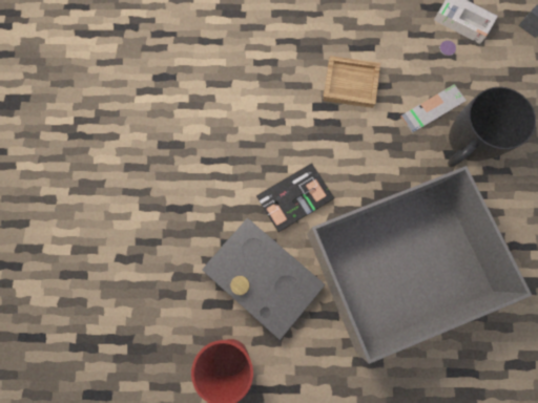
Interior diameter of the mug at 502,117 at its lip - 81 mm
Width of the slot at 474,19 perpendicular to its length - 20 mm
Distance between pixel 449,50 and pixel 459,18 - 57 mm
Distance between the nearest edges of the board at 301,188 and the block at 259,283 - 13 mm
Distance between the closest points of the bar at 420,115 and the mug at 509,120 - 16 mm
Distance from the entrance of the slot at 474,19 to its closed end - 16 mm
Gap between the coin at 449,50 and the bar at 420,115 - 49 mm
